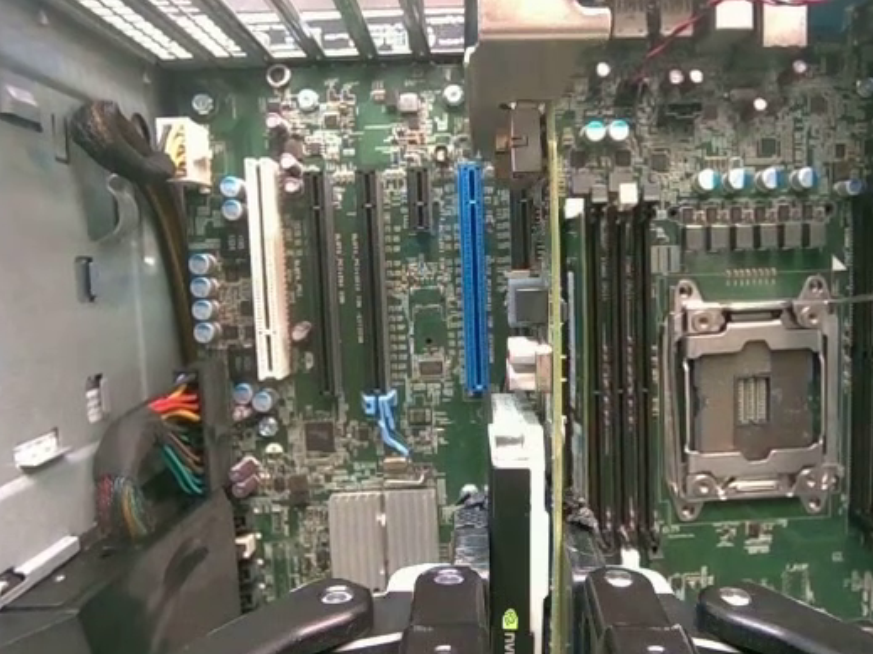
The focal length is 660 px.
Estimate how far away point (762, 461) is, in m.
0.278
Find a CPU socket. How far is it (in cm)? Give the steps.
Position in the image: (751, 367)
Edge pixels: (748, 301), (753, 498)
Span in pixels = sqrt((753 - 748)^2 + (498 - 301)^2) = 197 px
Actual span ≈ 8.4 cm
Depth = focal length * actual span / span in pixels = 660 * 8.4 / 197 = 28.1 cm
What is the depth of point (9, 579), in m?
0.166
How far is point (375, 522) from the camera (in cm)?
27.4
